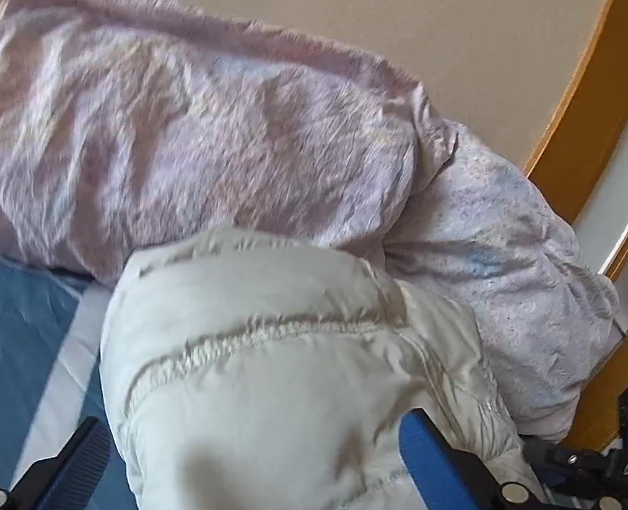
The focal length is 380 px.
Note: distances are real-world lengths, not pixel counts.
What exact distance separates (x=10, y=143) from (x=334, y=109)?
0.966 ft

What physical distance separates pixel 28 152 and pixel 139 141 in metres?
0.094

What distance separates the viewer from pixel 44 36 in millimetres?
256

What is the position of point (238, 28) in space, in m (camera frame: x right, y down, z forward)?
(-0.064, -0.227, 0.326)

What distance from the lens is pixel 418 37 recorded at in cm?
44.1

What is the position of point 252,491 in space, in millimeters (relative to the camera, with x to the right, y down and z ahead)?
(-21, 88, 122)

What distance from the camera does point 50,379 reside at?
19.8 centimetres

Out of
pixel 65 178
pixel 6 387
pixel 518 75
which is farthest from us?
pixel 518 75

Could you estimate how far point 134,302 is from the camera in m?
0.189

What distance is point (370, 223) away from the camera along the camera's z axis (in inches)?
14.48

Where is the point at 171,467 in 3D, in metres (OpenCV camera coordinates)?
(-0.054, 0.082, 0.125)

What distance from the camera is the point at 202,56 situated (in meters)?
0.320

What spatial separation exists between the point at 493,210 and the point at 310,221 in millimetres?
240

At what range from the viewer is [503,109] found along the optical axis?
1.636 ft

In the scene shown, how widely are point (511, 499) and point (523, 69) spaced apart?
0.604 metres

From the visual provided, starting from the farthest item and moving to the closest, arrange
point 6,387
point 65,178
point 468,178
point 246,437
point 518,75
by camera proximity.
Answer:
1. point 518,75
2. point 468,178
3. point 65,178
4. point 6,387
5. point 246,437

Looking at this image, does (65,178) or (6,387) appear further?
(65,178)

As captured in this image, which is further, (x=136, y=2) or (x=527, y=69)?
(x=527, y=69)

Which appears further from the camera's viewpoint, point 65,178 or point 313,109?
point 313,109

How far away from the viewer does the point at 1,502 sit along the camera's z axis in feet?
0.155

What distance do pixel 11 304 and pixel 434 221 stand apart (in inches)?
17.17

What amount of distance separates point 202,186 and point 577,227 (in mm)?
665

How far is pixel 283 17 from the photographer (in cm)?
40.7
